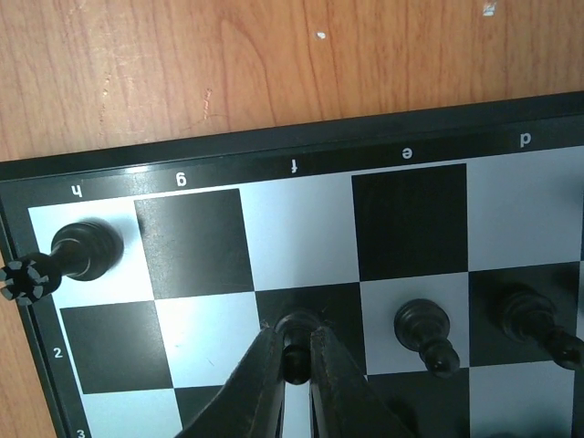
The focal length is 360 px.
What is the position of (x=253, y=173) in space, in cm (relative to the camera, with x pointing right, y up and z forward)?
(-1.1, 1.2, 10.0)

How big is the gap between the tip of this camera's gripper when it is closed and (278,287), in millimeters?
18

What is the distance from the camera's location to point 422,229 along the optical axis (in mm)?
101

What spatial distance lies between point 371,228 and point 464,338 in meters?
0.04

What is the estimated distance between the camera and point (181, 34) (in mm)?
109

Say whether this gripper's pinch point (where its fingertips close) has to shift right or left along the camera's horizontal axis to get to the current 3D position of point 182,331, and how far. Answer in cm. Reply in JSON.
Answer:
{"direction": "left", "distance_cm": 3.6}

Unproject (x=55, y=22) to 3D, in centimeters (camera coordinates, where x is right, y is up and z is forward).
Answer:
(-7.4, 6.1, 11.0)

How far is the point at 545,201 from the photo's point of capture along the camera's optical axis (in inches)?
3.87

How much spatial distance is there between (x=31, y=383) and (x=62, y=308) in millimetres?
53

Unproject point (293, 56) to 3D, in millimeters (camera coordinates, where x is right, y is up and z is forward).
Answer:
(0, 50, 109)

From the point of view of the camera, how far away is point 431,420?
11.5 centimetres

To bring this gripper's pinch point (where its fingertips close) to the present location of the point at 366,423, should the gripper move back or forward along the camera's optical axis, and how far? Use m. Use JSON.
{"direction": "back", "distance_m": 0.044}

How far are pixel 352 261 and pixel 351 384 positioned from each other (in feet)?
0.15

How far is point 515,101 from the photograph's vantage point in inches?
3.73

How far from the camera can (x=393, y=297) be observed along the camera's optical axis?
10.6 centimetres

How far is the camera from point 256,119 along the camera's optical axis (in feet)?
0.37

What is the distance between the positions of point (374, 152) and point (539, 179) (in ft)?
0.15

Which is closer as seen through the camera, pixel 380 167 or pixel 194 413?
pixel 380 167

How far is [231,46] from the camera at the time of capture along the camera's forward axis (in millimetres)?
109

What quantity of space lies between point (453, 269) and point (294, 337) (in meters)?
0.05

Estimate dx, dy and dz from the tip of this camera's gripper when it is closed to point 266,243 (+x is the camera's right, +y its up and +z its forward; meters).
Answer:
(-0.008, 0.027, 0.009)

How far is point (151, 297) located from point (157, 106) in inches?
2.38

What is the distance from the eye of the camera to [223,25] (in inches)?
4.24
